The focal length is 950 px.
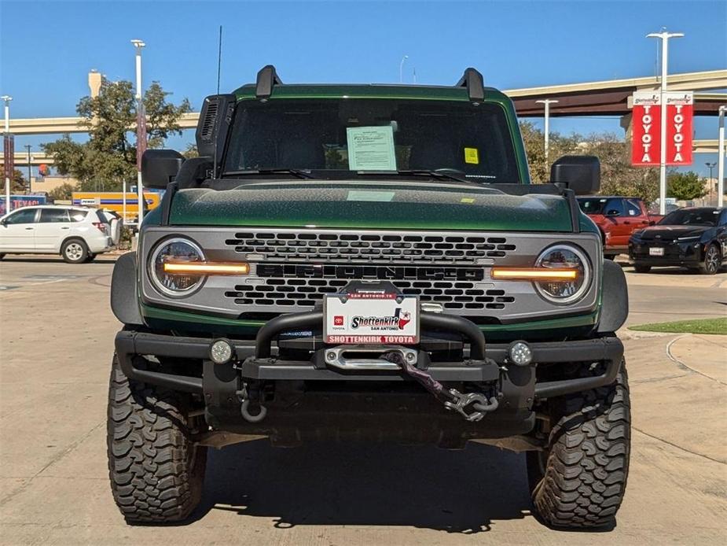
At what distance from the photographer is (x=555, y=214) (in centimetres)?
390

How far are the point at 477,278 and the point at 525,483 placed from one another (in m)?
1.88

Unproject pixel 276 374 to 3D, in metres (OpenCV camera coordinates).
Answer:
(-0.31, 0.36, 3.41)

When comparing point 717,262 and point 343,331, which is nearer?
point 343,331

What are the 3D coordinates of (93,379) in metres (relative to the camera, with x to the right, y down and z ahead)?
(-2.28, 0.90, 8.02)

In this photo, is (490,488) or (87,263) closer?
(490,488)

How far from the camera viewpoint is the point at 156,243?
12.3 ft

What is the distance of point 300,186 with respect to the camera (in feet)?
14.7

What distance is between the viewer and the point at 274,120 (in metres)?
5.26

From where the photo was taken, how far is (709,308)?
1369 cm

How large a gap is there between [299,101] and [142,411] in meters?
2.11

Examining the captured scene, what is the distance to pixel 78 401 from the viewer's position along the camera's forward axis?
7.11 metres

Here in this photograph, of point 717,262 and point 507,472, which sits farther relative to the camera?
point 717,262

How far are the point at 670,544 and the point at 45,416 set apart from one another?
430 cm

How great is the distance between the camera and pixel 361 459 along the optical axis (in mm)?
5598

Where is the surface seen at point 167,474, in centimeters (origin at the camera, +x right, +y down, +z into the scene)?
(-84, 86, 407)

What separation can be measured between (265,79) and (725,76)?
75.8 metres

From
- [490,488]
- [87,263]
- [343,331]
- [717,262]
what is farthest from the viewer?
[87,263]

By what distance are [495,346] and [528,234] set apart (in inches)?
18.5

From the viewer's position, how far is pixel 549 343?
366 cm

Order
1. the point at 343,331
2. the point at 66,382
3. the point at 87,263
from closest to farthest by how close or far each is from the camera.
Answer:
the point at 343,331 < the point at 66,382 < the point at 87,263

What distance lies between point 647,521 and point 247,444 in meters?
2.53

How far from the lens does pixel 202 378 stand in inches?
142
